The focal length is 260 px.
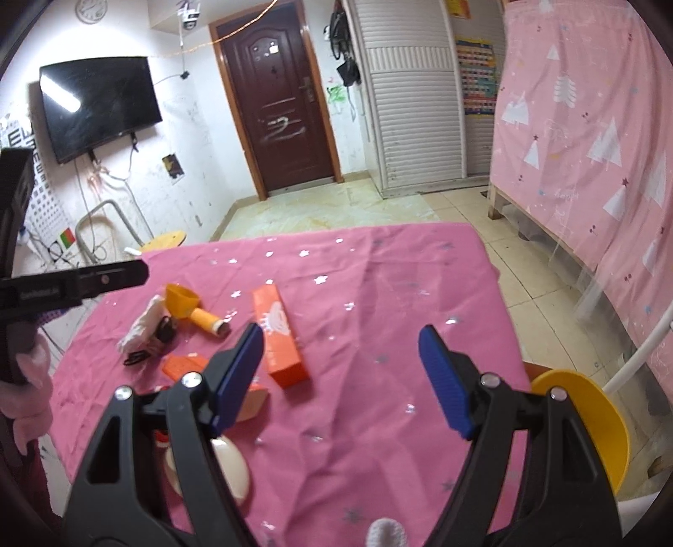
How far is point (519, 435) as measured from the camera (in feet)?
0.34

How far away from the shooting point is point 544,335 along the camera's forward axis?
0.83m

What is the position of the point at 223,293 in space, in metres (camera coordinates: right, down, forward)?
(-0.129, 0.031, 0.262)

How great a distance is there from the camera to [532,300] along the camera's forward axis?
98.9 centimetres

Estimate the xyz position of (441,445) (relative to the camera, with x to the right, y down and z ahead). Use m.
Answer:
(0.058, 0.104, 0.115)

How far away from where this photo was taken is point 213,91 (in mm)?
1837

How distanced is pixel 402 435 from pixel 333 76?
99.47 inches

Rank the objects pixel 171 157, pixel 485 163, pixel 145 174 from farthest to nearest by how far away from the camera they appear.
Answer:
pixel 485 163, pixel 171 157, pixel 145 174

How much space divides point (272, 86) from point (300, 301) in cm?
251.7

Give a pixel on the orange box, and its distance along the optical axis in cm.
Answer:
(280, 341), 17.2 cm

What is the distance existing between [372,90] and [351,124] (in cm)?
69.9

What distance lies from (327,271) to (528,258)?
1.43 metres

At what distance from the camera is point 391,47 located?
51.63 inches

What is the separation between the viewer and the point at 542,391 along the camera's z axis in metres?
0.22

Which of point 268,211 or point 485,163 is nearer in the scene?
point 485,163

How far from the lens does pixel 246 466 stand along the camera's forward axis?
0.384 ft

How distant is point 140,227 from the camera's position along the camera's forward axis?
1.13 meters

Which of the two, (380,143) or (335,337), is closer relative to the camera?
(335,337)
